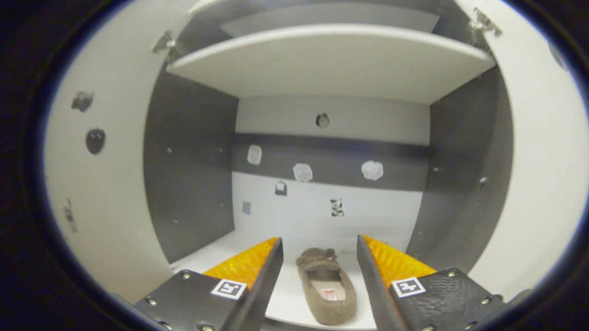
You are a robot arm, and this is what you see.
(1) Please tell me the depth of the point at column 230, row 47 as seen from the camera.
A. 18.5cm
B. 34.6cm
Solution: A
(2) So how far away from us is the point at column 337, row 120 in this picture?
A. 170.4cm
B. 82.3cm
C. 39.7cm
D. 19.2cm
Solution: C
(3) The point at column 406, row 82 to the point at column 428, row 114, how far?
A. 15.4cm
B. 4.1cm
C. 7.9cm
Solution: A
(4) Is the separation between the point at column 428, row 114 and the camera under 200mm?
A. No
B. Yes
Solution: A
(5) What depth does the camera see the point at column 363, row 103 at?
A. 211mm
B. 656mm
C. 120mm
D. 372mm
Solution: D
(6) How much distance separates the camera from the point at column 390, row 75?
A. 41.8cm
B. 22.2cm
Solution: B
